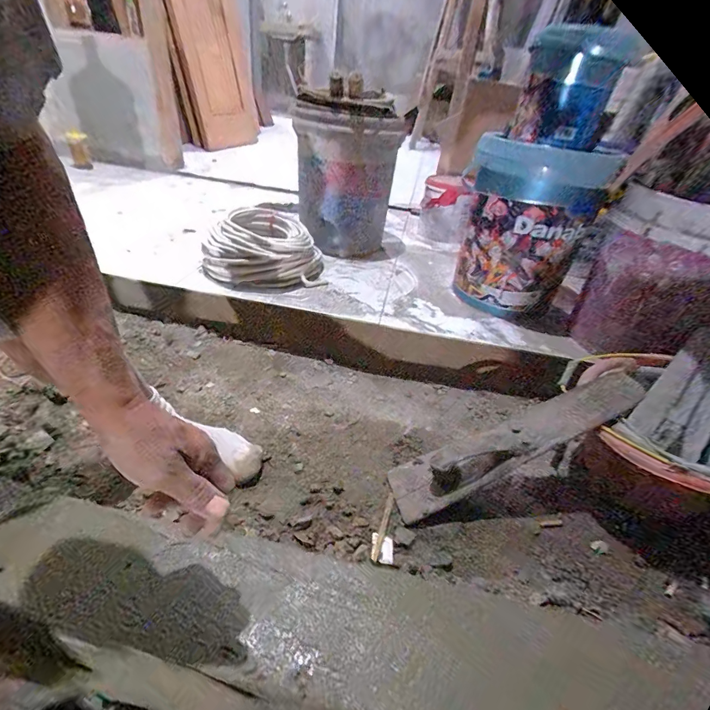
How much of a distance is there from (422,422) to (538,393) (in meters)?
0.277

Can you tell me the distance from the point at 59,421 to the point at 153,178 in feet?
4.422

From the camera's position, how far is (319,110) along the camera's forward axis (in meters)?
1.030

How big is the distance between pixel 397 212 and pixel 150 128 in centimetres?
123.3

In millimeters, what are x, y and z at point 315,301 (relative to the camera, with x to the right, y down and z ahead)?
(-99, -133, 954)

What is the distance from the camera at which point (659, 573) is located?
0.607 m

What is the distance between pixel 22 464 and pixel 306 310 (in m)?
0.598

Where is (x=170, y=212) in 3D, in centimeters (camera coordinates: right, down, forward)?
(-79.5, -61.6, 163.7)

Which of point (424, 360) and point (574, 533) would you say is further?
point (424, 360)

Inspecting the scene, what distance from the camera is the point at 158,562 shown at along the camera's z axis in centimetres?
43.7

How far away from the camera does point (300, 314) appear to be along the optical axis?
925 mm

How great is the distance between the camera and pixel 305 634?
15.63 inches

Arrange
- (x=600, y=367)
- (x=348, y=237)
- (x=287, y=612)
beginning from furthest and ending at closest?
(x=348, y=237), (x=600, y=367), (x=287, y=612)

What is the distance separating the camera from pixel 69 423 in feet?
2.349

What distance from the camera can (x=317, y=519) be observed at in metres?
0.630

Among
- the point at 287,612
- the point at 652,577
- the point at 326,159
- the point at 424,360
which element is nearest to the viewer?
the point at 287,612

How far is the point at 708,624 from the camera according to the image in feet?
1.751

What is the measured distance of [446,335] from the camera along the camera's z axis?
2.899 ft

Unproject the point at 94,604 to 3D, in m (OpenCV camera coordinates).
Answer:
(-0.262, 0.250, 0.382)

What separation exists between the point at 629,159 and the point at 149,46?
6.455 feet

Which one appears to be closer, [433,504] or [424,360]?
[433,504]

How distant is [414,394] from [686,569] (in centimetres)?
54.9

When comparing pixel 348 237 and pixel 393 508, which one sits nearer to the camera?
pixel 393 508
